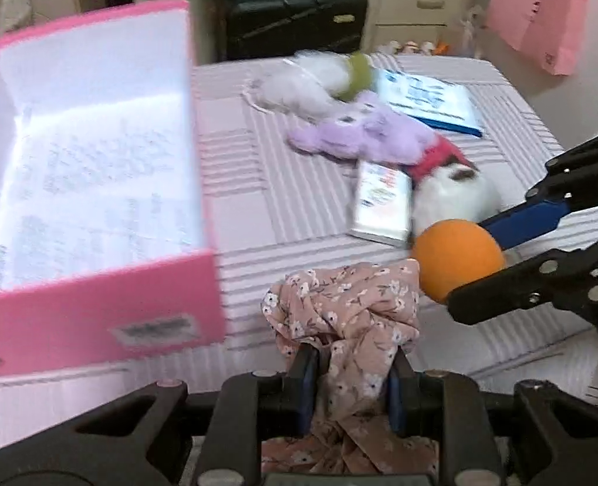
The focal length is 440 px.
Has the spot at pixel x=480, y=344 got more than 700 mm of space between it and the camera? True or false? False.
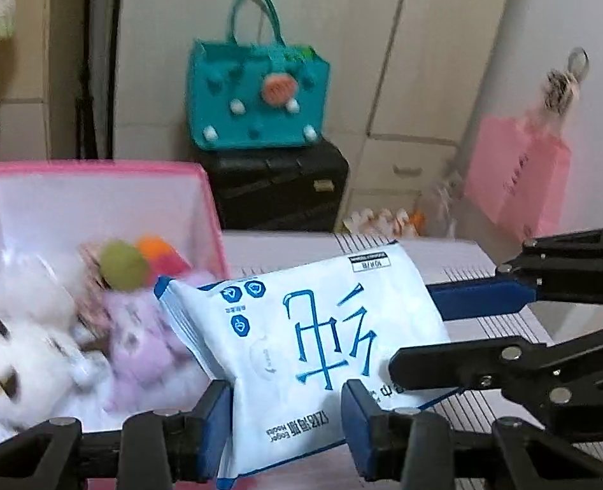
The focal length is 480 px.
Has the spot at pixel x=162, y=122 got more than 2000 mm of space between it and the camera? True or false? False.
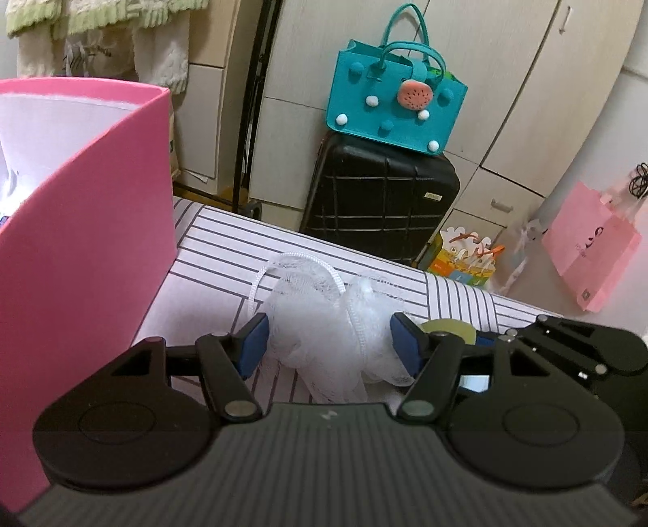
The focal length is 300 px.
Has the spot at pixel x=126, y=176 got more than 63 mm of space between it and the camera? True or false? True.
